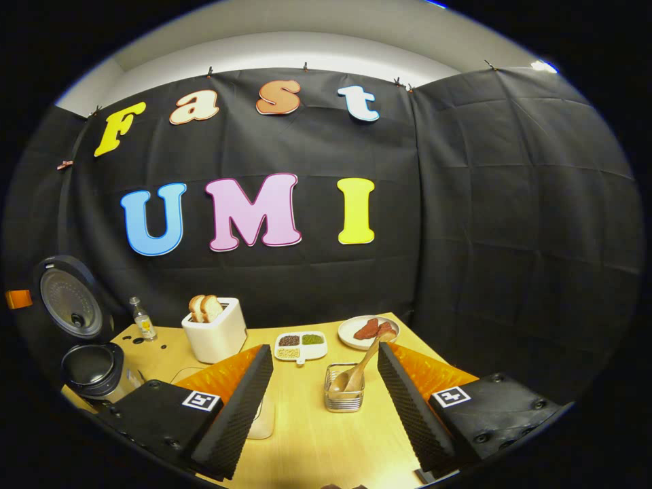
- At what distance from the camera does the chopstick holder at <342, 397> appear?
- 31.0 cm
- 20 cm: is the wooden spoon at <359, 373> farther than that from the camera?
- yes
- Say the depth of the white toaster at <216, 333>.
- 47.0 cm
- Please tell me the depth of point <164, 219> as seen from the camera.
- 65.1 cm
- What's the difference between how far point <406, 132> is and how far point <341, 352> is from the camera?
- 47.4 cm
